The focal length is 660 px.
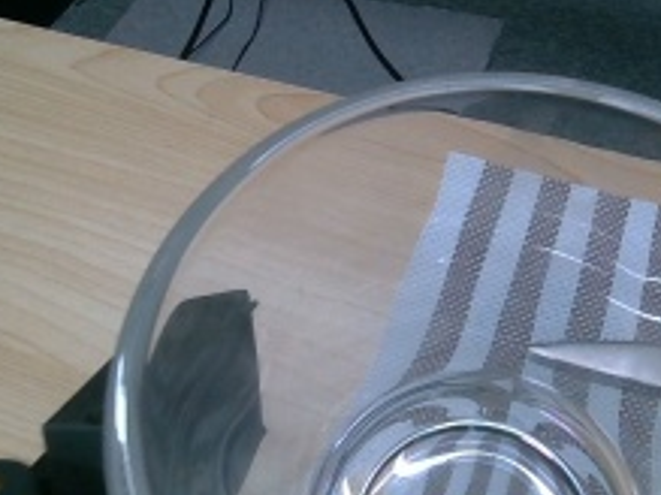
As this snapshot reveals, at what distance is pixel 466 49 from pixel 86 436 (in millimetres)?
1225

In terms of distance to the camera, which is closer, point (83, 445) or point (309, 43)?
point (83, 445)

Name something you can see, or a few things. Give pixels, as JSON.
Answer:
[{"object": "striped mat", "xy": [632, 267]}, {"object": "clear glass", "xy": [511, 369]}]

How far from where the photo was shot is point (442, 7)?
1.266 meters

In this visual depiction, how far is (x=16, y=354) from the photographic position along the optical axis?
0.239 meters

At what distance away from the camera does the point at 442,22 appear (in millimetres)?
1247

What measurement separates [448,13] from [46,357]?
3.854 ft

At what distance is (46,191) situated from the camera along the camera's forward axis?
276mm

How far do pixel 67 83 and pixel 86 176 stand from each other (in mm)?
56

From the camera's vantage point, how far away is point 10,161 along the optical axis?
0.288 metres

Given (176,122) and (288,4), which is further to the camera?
(288,4)

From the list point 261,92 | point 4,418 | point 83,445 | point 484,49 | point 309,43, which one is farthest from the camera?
point 309,43

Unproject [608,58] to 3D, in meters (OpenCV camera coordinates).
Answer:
(0.498, -0.340, 1.135)

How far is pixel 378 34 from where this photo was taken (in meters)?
1.255

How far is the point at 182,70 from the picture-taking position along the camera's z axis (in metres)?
0.303

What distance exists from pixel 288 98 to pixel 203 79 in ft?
0.130

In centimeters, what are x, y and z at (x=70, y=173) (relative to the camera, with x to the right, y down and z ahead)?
(-10.2, -2.9, 28.0)

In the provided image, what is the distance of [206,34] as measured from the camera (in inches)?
52.22
